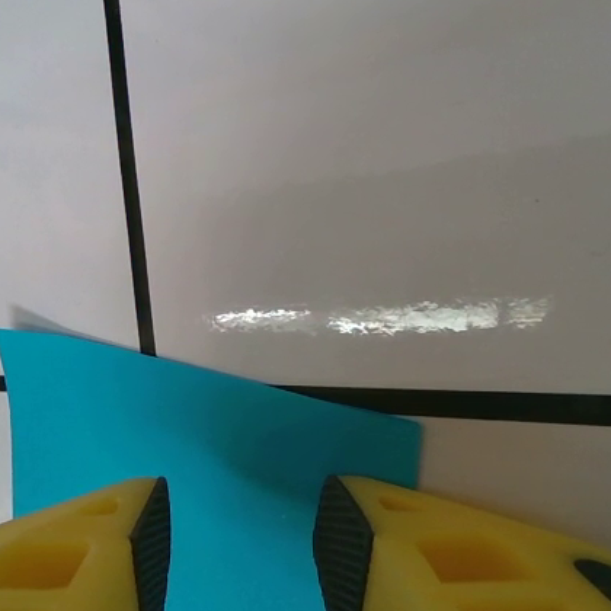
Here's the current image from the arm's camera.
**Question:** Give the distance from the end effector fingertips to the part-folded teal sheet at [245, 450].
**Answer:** Roughly 1.0 cm.

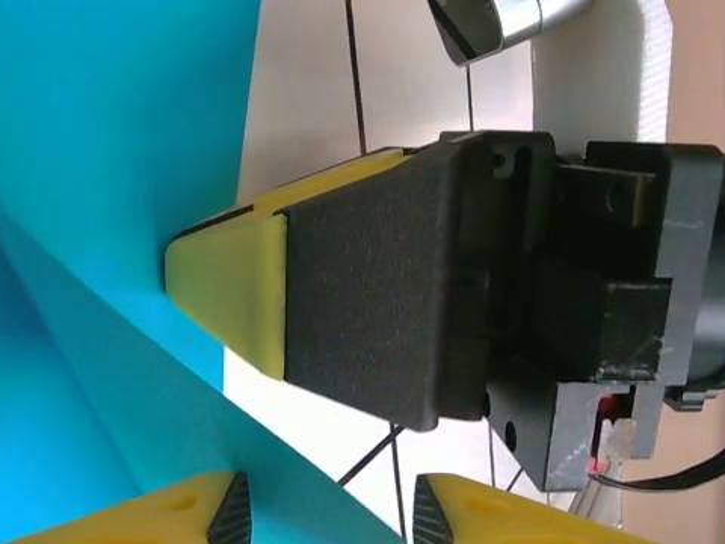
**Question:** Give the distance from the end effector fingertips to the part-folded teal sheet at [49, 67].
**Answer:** Roughly 10.0 cm.

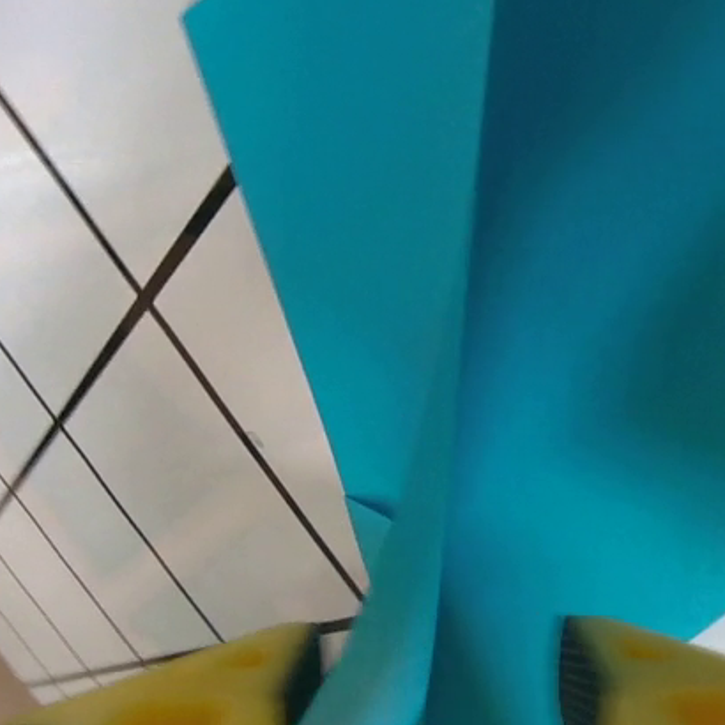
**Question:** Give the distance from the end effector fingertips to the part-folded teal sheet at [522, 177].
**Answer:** Roughly 6.6 cm.

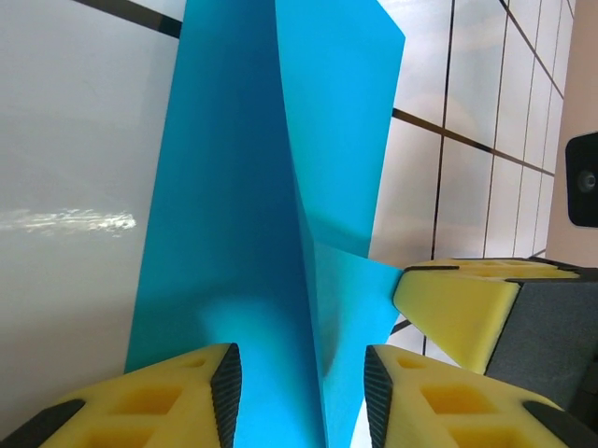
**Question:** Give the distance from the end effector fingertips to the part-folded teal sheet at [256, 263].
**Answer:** Roughly 2.9 cm.

